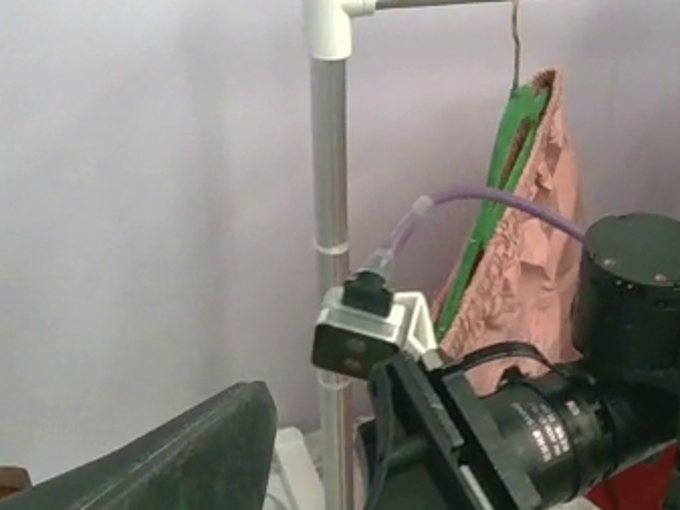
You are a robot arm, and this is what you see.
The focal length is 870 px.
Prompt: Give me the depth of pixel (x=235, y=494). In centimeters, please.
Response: 13.6

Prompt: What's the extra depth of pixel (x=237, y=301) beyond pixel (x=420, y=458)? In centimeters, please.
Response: 47.2

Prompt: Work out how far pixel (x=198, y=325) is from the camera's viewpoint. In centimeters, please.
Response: 81.7

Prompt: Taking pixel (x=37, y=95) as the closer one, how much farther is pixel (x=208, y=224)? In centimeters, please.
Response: 10.8

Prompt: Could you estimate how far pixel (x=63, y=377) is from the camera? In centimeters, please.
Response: 79.1

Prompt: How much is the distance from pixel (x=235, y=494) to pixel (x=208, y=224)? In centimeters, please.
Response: 63.9

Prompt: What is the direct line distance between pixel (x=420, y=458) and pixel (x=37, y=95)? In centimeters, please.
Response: 43.2

